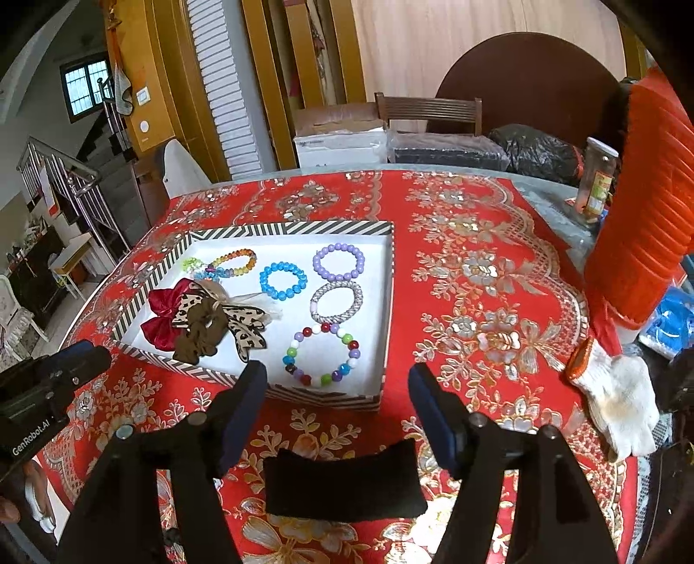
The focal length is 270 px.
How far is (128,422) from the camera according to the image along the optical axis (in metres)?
0.204

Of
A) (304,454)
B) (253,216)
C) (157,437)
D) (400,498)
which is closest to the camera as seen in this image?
(157,437)

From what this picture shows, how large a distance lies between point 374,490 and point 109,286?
1.915 feet

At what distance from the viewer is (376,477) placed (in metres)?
0.139

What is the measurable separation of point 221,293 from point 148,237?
1.432 ft

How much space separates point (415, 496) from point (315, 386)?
122 millimetres

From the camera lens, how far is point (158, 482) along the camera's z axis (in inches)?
6.27

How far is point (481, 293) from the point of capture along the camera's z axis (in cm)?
26.7

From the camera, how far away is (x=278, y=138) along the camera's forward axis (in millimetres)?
1009

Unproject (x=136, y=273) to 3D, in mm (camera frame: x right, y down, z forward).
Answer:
(-390, -47, 416)

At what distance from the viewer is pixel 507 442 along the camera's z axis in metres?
0.063

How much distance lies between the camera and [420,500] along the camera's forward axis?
124 mm

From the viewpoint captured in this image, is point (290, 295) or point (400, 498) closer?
point (400, 498)

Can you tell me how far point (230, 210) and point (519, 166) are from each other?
79.5 cm

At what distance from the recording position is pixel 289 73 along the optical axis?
86.5 cm

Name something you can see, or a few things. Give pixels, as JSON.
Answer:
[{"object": "multicoloured bracelet", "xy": [322, 355]}, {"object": "silver bracelet", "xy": [335, 302]}]

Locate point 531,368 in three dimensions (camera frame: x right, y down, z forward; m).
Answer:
(0.185, 0.067, 0.194)

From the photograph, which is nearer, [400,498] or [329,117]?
[400,498]
